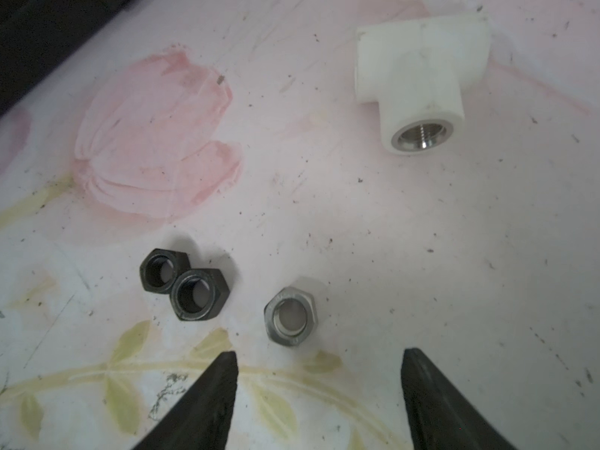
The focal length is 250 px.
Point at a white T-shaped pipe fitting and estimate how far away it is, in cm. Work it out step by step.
Position in the image: (420, 76)
Edge pixels: (355, 94), (482, 78)
Size in the image = sqrt((482 - 355)**2 + (94 - 78)**2) = 128 px
Physical size ~ 6.4 cm
Distance from the camera = focal length * physical size / size in the image = 250 * 6.4 / 128 = 12.5 cm
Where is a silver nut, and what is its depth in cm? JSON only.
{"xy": [291, 317], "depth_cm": 13.1}
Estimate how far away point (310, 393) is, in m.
0.124
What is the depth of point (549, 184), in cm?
13.7
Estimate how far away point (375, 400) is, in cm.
12.1
